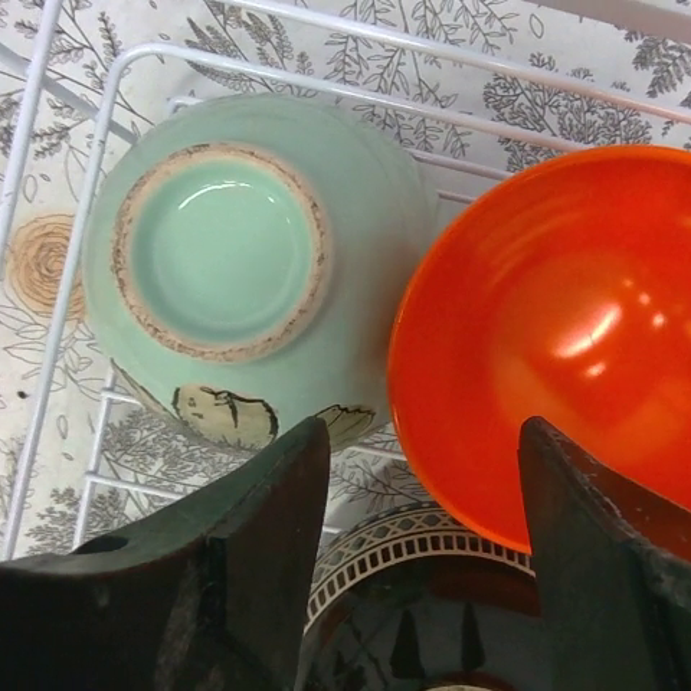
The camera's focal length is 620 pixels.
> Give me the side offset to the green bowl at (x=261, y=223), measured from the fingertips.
3.8 cm left
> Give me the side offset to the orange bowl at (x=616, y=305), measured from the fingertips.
5.1 cm right
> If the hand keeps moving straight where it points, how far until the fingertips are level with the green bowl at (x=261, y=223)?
~3.6 cm
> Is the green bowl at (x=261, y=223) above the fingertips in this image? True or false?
true
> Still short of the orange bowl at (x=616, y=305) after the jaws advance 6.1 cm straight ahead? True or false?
false
